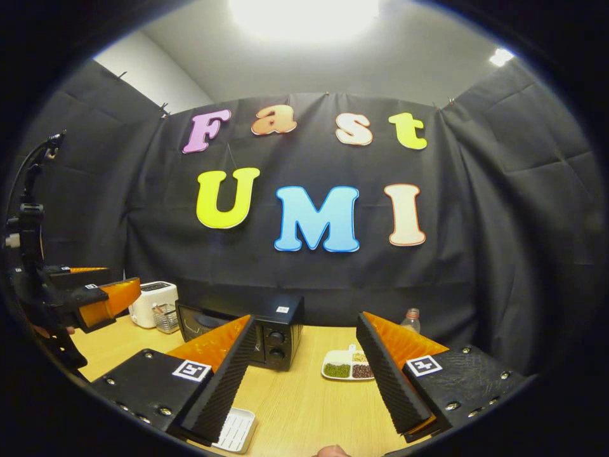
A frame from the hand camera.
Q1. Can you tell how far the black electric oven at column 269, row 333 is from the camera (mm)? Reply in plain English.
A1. Depth: 398mm.

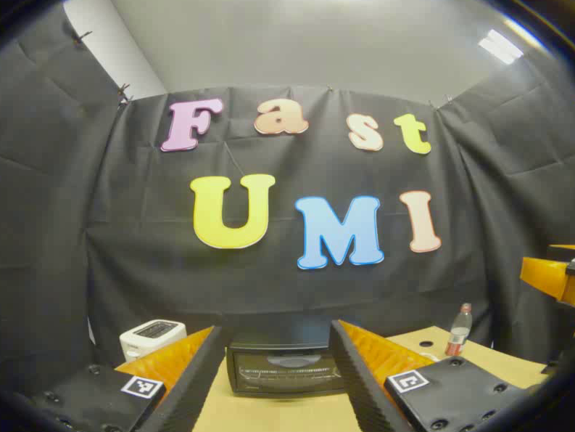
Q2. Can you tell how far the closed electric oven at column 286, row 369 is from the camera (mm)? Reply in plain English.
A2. Depth: 430mm.

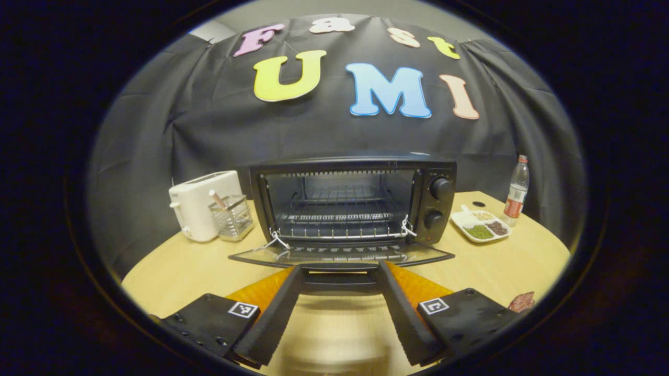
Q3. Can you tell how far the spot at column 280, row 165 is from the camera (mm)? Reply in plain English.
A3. Depth: 252mm.

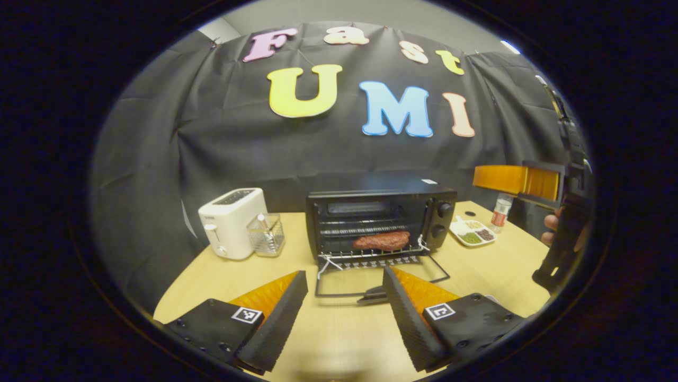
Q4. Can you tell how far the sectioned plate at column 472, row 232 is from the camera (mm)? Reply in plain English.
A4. Depth: 436mm.

